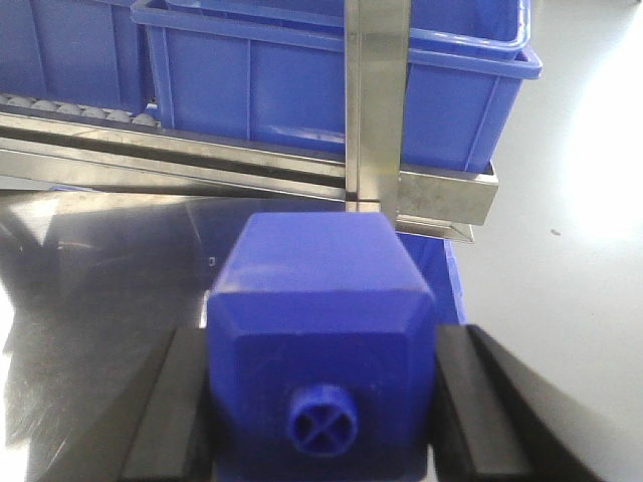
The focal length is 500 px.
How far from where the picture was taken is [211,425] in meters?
0.091

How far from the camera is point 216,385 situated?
88 millimetres

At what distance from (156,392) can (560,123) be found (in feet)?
7.818

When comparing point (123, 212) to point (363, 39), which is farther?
point (123, 212)

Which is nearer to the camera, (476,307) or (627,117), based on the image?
(476,307)

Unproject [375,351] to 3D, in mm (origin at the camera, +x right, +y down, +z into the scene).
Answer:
(9, 21, 82)

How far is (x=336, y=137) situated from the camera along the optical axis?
642mm

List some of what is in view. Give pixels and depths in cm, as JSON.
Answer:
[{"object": "shelf", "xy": [377, 100], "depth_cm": 55.3}, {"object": "block", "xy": [322, 301], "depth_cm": 8.4}]

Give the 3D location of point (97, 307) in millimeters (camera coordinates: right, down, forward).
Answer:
(-209, 78, 467)

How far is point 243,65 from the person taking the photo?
0.601m

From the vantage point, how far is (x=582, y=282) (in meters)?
1.420

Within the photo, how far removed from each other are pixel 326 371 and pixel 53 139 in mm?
674

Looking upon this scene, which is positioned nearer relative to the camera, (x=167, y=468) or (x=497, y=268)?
(x=167, y=468)

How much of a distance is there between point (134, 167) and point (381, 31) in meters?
0.342

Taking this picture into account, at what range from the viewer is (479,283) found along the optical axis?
1.433 metres

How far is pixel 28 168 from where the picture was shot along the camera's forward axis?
2.075 feet

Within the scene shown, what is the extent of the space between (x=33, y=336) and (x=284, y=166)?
332mm

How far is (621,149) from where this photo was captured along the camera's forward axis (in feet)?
6.496
